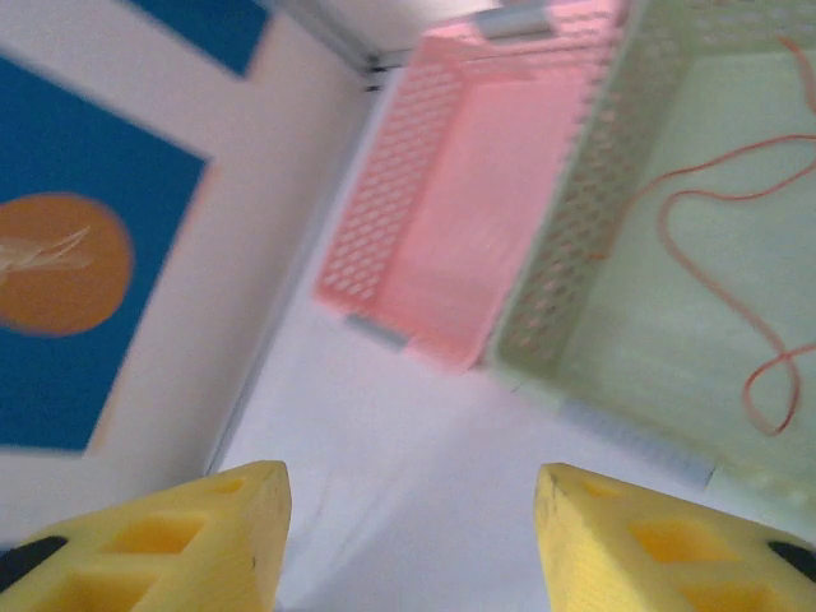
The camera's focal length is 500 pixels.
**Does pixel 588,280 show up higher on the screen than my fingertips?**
Yes.

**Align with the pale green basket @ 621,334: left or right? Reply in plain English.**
In the photo, the pale green basket @ 621,334 is found to the right of the gripper.

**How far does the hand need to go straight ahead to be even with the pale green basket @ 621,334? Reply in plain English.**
The approach-axis offset between the TCP and the pale green basket @ 621,334 is 23.9 centimeters.

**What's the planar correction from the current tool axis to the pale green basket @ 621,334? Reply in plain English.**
The alignment correction needed for the pale green basket @ 621,334 in the gripper's frame is 14.9 centimeters to the right and 10.5 centimeters down.

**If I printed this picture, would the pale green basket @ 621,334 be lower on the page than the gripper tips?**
No.

